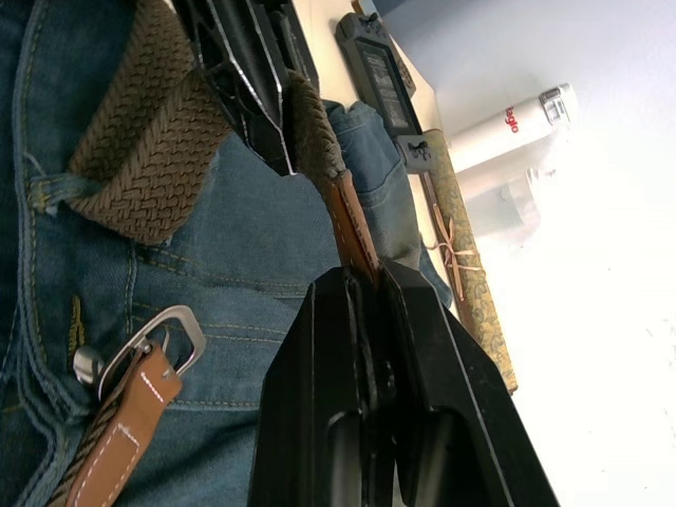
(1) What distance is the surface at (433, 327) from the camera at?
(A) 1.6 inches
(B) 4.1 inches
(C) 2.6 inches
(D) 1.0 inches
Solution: C
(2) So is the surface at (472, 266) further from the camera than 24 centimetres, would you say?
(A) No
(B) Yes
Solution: B
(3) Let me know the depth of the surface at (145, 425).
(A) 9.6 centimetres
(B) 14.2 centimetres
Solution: B
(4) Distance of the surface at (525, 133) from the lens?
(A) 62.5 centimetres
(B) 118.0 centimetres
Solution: A
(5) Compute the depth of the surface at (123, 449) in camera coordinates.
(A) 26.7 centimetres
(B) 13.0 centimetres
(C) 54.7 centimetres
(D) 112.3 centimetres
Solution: B
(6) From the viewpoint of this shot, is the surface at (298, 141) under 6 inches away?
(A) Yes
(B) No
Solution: A
